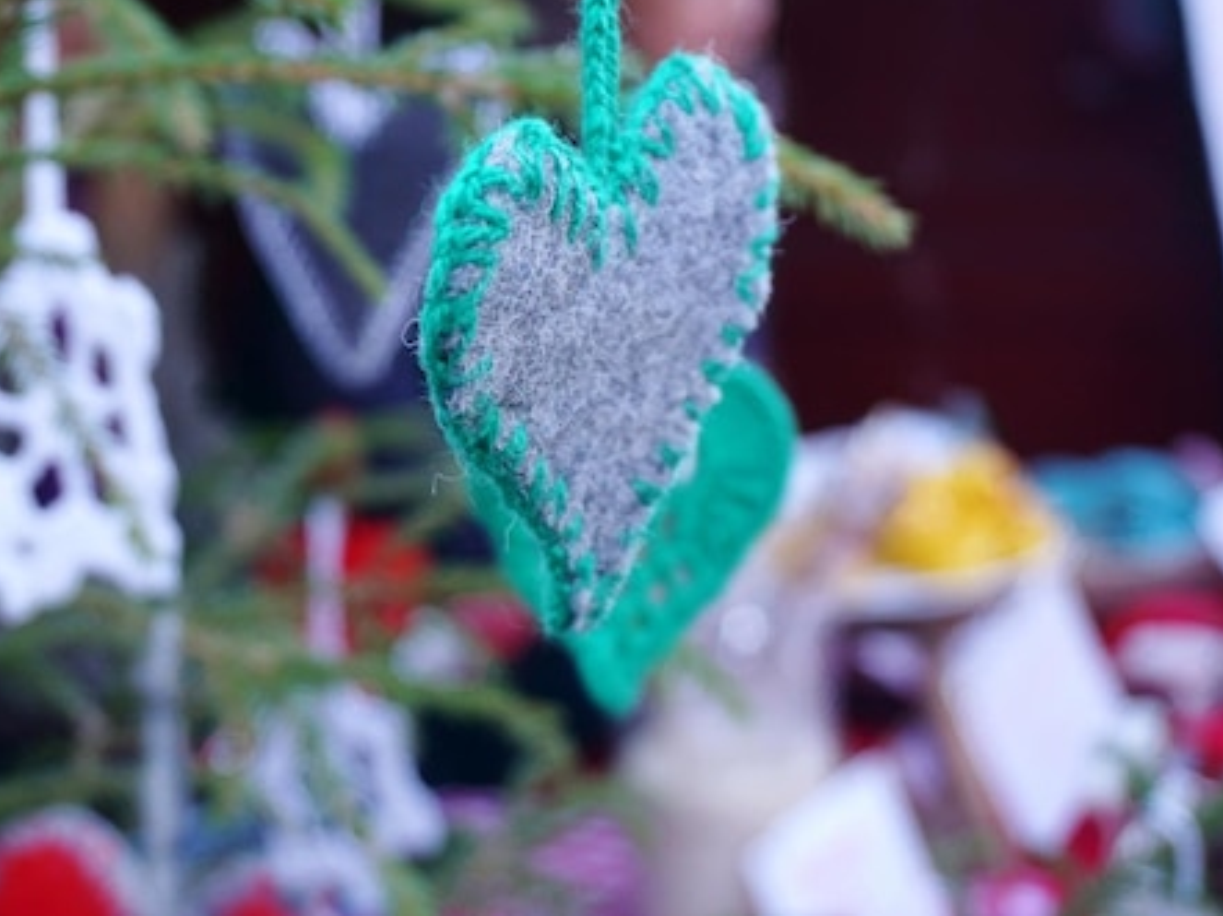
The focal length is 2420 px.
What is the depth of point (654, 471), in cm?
47.5
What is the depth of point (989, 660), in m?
1.053
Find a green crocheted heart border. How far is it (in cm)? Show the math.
Pixel: (585, 228)
Edges: (546, 626), (673, 56)
Span in the image = √((673 − 546)² + (626 − 56)²) = 584 px
Actual span ≈ 10.2 cm
Depth = focal length × actual span ÷ span in the image = 2420 × 10.2 ÷ 584 = 42.3 cm
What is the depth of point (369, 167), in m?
1.210
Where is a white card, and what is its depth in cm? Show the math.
Pixel: (1036, 709)
Edges: (1025, 579), (1050, 853)
Span in the image = √((1050 − 1025)² + (853 − 579)²) = 275 px
Actual span ≈ 11.7 cm
Depth = focal length × actual span ÷ span in the image = 2420 × 11.7 ÷ 275 = 103.0 cm
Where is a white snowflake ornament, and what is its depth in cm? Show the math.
Pixel: (51, 408)
Edges: (34, 9), (62, 601)
Span in the image = √((62 − 34)² + (601 − 9)²) = 593 px
Actual span ≈ 14.4 cm
Depth = focal length × actual span ÷ span in the image = 2420 × 14.4 ÷ 593 = 58.8 cm
